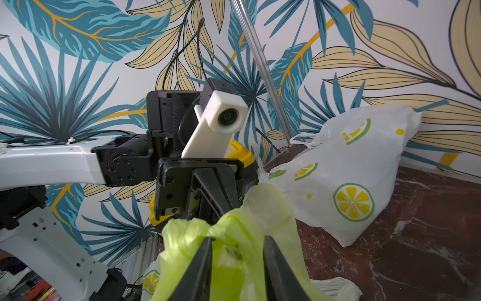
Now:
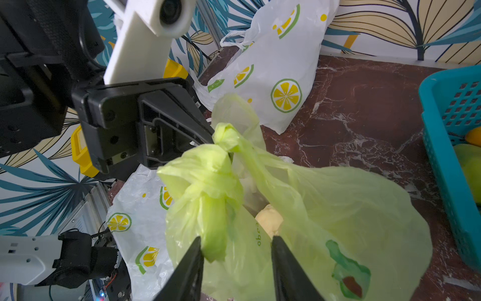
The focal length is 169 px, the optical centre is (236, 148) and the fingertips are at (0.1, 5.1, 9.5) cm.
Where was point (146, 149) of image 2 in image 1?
[188, 211]
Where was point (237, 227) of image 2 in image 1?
out of view
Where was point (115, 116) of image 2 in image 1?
[173, 180]
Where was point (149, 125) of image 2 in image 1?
[194, 193]
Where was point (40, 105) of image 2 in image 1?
[152, 159]
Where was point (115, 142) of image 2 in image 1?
[169, 199]
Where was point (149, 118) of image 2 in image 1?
[196, 187]
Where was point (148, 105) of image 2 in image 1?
[196, 177]
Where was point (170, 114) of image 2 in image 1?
[208, 188]
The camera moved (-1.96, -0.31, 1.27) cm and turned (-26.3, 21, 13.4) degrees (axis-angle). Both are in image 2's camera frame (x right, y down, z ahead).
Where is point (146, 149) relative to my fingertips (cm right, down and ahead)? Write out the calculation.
In image 1: (188, 211)
Lens distortion: small, but non-square pixels can throw off triangulation
Estimated depth ≈ 14.6 cm
Right of the camera = (x − centre x) × depth ÷ focal length = (146 − 236) × 14.6 ÷ 169 = -7.8 cm
Down from the camera = (y − centre y) × depth ÷ focal length = (149 − 148) × 14.6 ÷ 169 = 0.1 cm
Offset = (right, down, depth) − fingertips = (-7.8, 0.1, 14.6) − (0.1, 5.1, 9.5) = (-7.9, -5.0, 5.1) cm
Between the fingers? no
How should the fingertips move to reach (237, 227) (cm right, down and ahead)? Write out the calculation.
In image 1: out of view, so can't triangulate
Estimated depth ≈ 10.9 cm
Right of the camera ≈ 0.1 cm
Down from the camera ≈ 4.8 cm
Offset = (right, down, depth) − fingertips = (0.1, 4.8, 10.9) − (0.1, 5.1, 9.5) = (0.0, -0.3, 1.4) cm
Between the fingers? maybe
